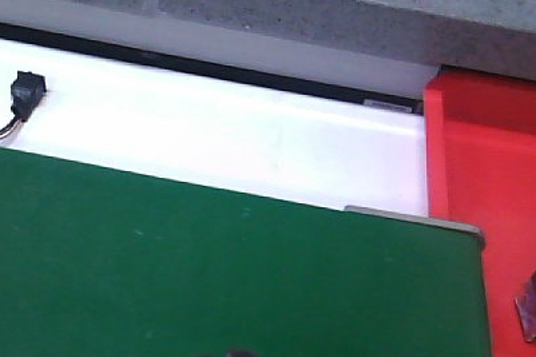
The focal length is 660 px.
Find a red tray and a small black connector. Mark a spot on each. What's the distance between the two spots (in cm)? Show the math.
Red tray: at (531, 161), depth ≈ 50.3 cm
Small black connector: at (28, 88), depth ≈ 49.0 cm
Difference across the image ≈ 38.2 cm
Depth difference = 50.3 - 49.0 = 1.3 cm
Total distance = √(difference across the image² + depth difference²) = √(38.2² + 1.3²) = 38.2 cm
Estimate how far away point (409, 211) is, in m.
0.465
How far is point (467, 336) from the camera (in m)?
0.326
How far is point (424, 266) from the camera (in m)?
0.348
